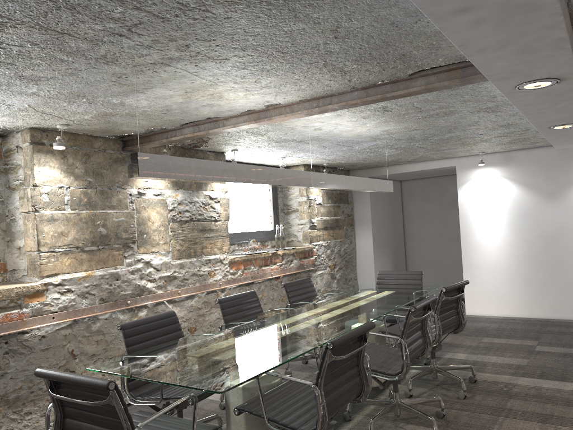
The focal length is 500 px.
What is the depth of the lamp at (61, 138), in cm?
342.3
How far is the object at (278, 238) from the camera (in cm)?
600.0
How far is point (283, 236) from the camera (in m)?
6.042
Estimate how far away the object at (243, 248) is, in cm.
550.3
